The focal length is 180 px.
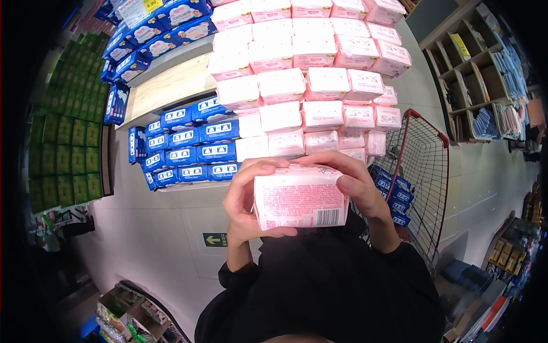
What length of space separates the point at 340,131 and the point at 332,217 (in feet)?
1.388

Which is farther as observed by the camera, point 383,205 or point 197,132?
point 197,132

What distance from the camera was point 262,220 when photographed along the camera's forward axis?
189 mm

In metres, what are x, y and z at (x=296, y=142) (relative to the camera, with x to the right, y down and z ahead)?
(0.025, -0.097, 0.489)

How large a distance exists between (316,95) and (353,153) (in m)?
0.250

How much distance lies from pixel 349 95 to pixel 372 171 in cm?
59.0

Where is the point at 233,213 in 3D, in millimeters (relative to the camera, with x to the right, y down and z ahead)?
(-66, 45, 204)

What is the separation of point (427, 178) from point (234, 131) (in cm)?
109.5

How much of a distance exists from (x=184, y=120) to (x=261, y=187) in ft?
1.512

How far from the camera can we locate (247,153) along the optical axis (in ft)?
1.691

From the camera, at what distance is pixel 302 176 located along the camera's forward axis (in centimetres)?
18.2

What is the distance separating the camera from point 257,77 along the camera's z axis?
1.205 ft

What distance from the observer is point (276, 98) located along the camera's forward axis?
1.297 ft

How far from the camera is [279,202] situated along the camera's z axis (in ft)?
0.608

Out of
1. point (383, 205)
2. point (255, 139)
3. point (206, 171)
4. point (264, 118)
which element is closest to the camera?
point (383, 205)

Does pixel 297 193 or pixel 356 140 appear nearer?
pixel 297 193

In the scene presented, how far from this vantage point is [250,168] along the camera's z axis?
17.8 cm

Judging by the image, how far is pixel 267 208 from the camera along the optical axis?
0.610 feet

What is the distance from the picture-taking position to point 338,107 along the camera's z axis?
0.417 metres

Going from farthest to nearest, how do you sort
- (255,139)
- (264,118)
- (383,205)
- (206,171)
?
(206,171) > (255,139) > (264,118) > (383,205)

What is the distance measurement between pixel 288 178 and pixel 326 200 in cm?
4.7

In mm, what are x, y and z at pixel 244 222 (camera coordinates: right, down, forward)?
(-56, 58, 216)

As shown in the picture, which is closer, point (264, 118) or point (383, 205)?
point (383, 205)
